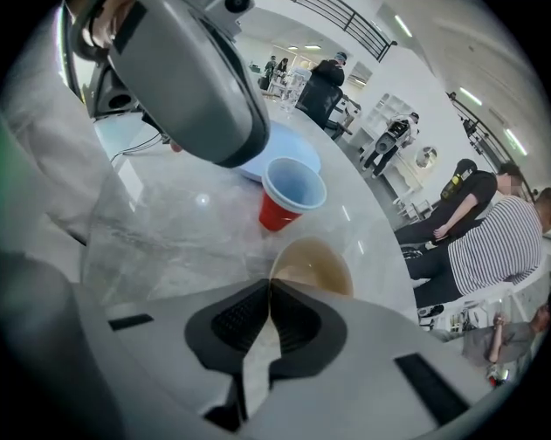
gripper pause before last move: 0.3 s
- What distance is the spot at pixel x=318, y=265 from the camera at? Roughly is fine. Write numbers in words.
- fifteen centimetres
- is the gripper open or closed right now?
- it looks closed
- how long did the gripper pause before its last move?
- it paused for 0.3 s.
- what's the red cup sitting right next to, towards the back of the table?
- the red cup is next to a light blue round plate or dish.
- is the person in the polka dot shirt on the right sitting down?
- the shirt on that person has stripes, not polka dots, and yes, they look seated.
